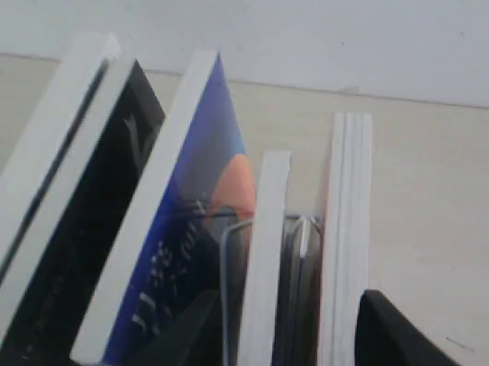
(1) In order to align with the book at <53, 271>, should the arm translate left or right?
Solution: Left.
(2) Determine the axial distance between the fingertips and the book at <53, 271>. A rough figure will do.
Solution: 5 cm.
